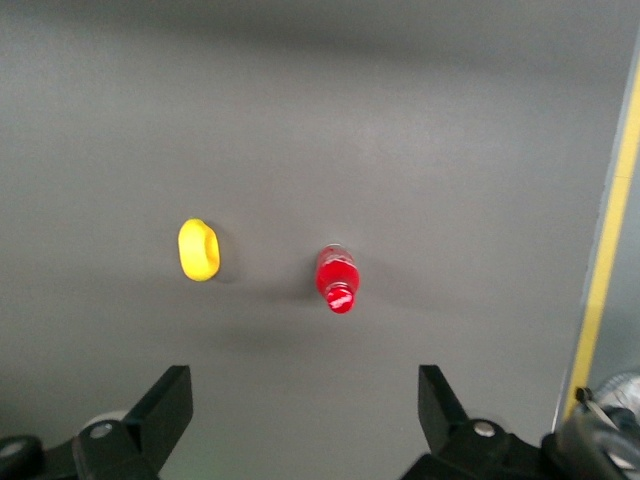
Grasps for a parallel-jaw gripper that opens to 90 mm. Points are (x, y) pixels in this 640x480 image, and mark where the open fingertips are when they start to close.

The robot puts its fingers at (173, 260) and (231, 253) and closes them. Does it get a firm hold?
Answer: Yes

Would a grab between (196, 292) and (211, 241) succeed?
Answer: No

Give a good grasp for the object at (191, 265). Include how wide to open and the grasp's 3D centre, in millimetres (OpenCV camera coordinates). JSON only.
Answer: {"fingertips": [[176, 251], [225, 247]], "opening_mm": 69, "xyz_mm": [-171, 12, 531]}

